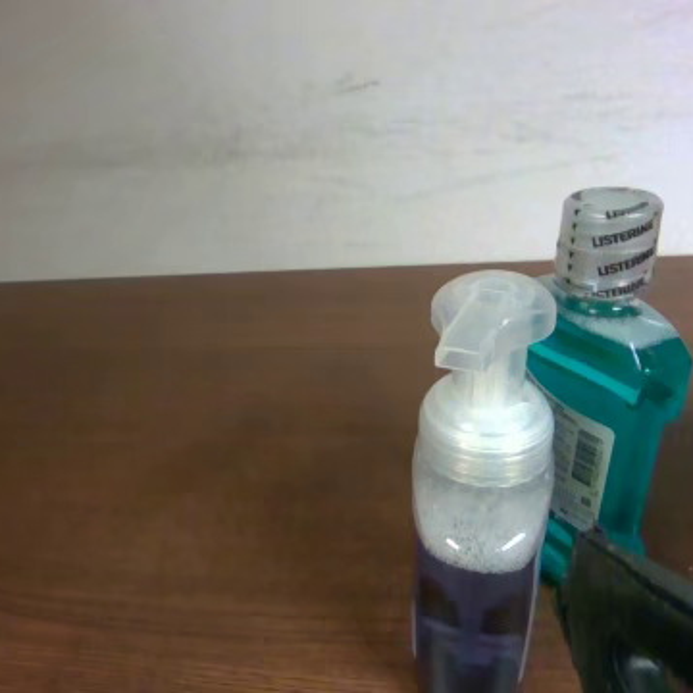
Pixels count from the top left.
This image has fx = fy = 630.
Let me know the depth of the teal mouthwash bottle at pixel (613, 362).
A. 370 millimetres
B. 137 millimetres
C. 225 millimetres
C.
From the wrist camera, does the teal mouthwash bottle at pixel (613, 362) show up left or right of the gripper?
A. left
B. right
B.
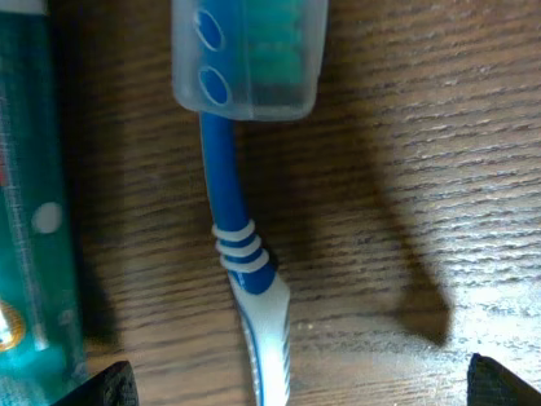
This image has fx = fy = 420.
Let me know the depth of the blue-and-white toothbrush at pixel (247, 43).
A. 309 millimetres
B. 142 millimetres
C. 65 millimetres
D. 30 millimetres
C.
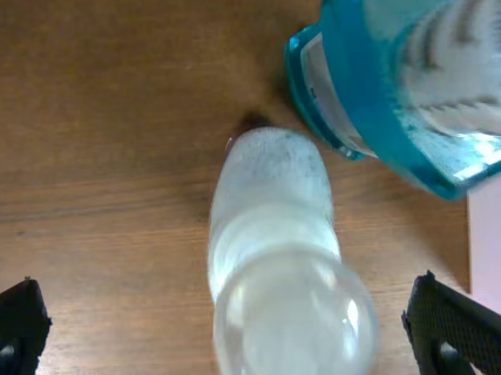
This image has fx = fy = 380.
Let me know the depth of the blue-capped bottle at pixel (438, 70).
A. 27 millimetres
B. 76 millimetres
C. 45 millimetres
B.
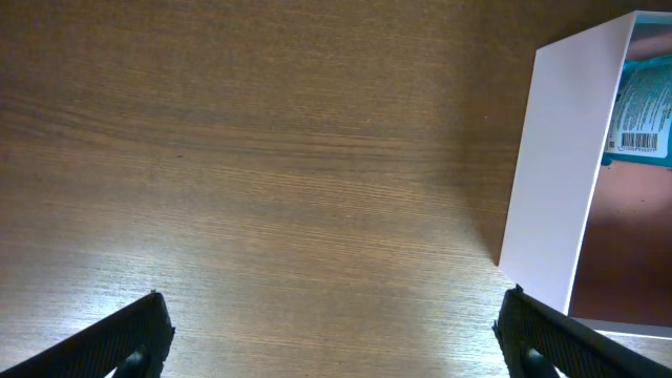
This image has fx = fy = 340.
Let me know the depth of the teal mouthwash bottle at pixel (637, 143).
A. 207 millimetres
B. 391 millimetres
A.
